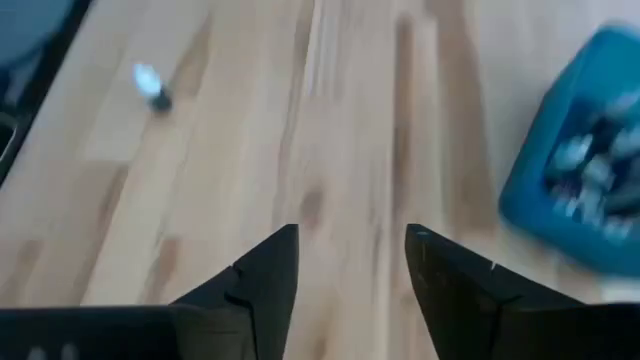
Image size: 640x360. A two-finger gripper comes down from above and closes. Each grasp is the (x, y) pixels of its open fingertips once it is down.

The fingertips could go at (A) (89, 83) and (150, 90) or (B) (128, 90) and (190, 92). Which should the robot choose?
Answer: B

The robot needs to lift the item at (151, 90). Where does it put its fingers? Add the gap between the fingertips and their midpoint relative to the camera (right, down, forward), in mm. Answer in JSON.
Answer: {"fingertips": [[139, 96], [177, 96]], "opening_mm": 33, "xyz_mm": [-144, -72, 278]}

